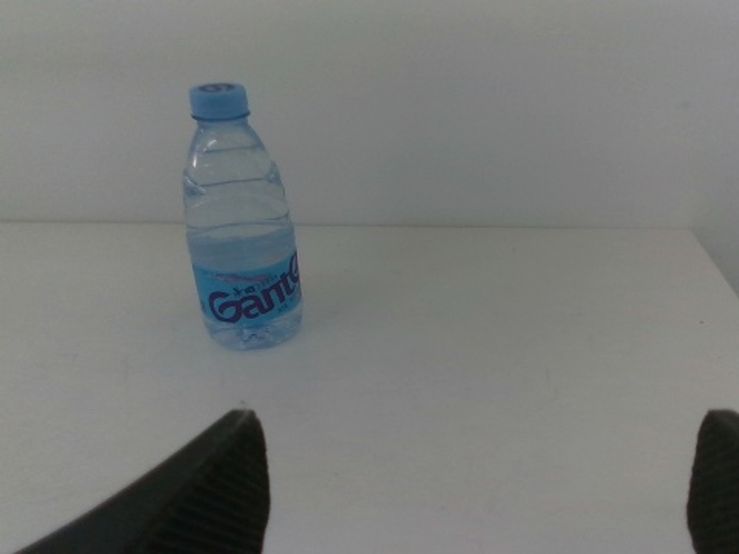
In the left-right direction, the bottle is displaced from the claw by 13.1 cm to the left.
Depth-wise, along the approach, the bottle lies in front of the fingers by 30.6 cm.
